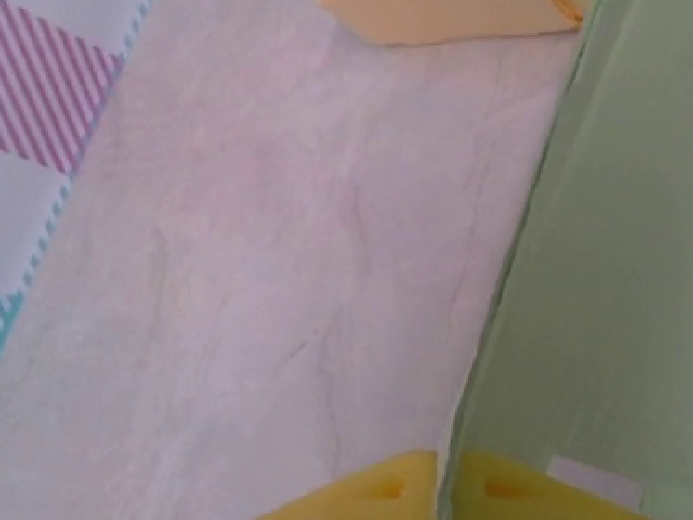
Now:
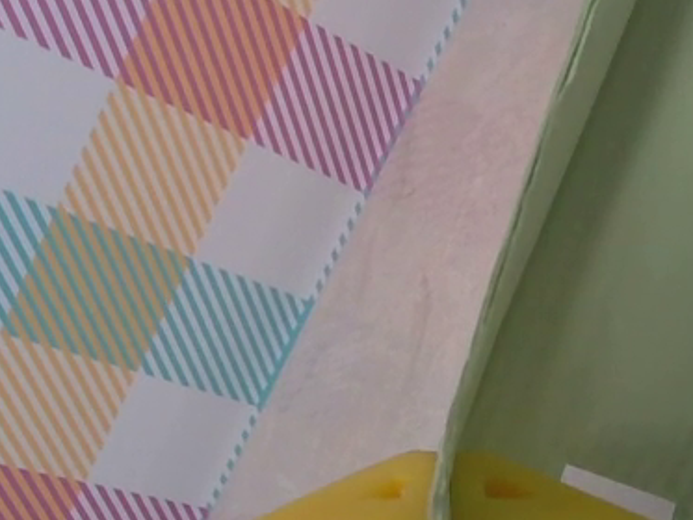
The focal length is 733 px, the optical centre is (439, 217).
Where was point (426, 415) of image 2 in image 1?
[179, 350]
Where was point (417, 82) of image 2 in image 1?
[116, 59]
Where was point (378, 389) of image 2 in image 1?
[120, 346]
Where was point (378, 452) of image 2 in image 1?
[130, 402]
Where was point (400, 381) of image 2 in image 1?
[144, 331]
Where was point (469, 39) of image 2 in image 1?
[169, 9]
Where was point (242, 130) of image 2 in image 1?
out of view
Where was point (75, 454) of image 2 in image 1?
out of view
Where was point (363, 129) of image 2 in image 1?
[60, 107]
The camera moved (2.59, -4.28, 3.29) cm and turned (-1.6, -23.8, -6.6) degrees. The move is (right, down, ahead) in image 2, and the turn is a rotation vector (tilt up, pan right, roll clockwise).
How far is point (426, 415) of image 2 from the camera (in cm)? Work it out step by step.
In image 1: (179, 350)
Lens distortion: small
Corrected for the turn = (179, 350) rotated by (1.6, 23.8, 6.6) degrees = (482, 310)
Parallax in y = 310 − 415 = -105 px
Pixels from centre = 310 − 217 = 93 px
Depth = (focal length × move down − pixels from centre × move ahead) ÷ parallax = (733 × (-4.28) − 93 × 3.29) ÷ (-105) = (-3137.24 − 305.97) ÷ (-105) = -3443.21 ÷ (-105) = 32.8 cm
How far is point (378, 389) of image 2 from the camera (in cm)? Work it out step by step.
In image 1: (120, 346)
Lens distortion: small
Corrected for the turn = (120, 346) rotated by (1.6, 23.8, 6.6) degrees = (432, 297)
Parallax in y = 297 − 389 = -92 px
Pixels from centre = 297 − 217 = 80 px
Depth = (focal length × move down − pixels from centre × move ahead) ÷ parallax = (733 × (-4.28) − 80 × 3.29) ÷ (-92) = (-3137.24 − 263.2) ÷ (-92) = -3400.44 ÷ (-92) = 37.0 cm
